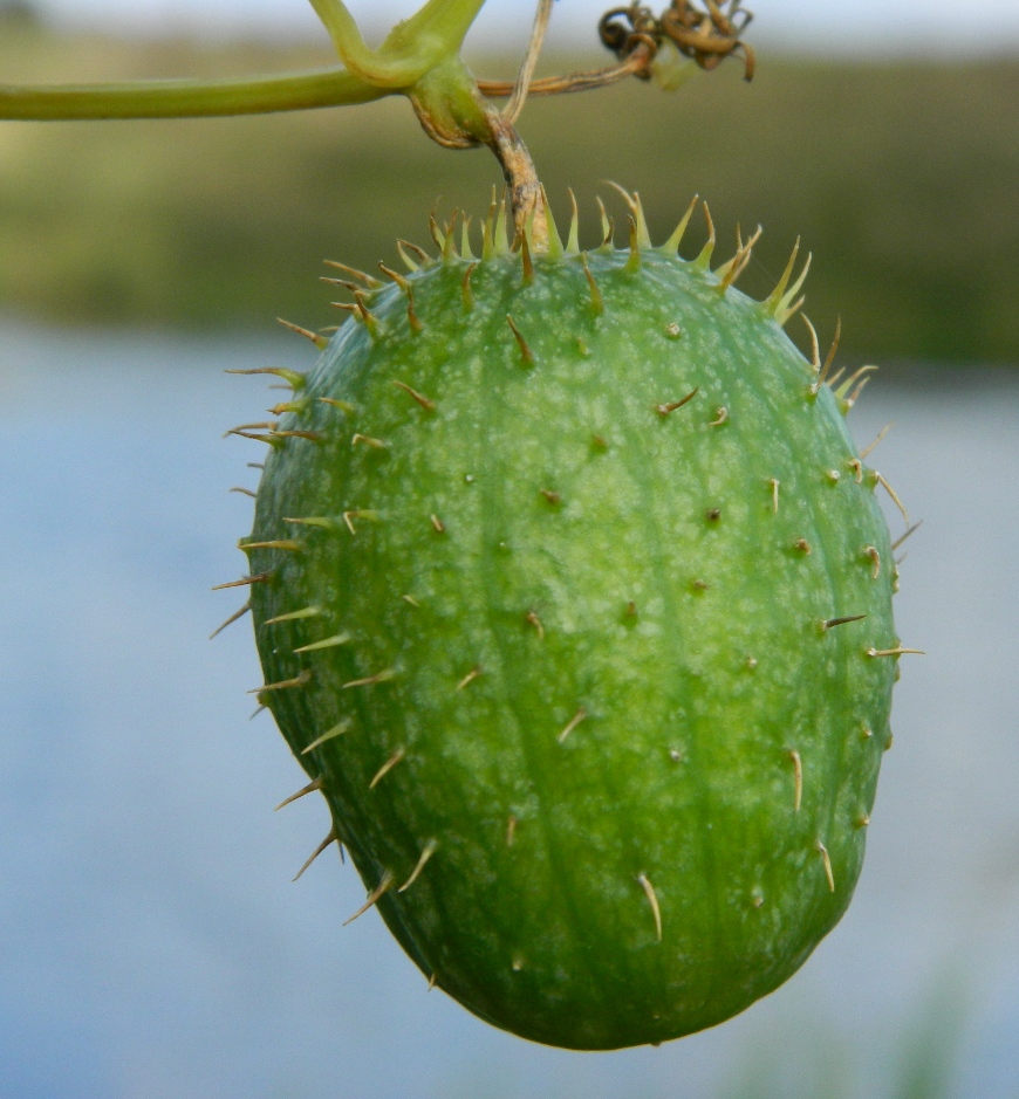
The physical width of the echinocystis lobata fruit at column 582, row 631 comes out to 35 mm.
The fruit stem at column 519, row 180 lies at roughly 124 mm from the camera.
